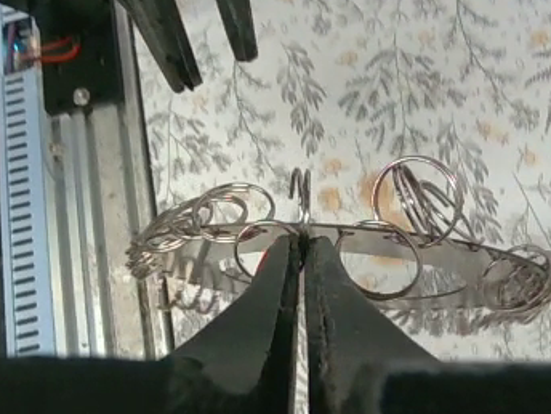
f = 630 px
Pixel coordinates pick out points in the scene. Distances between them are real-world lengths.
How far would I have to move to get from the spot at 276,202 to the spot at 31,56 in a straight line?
About 27.4 centimeters apart.
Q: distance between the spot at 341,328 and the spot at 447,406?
approx 5.9 centimeters
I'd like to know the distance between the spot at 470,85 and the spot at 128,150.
My estimate is 29.3 centimeters.
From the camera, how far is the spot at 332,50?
Looks like 53.7 centimeters.
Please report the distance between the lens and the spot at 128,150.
Looks like 54.3 centimeters.
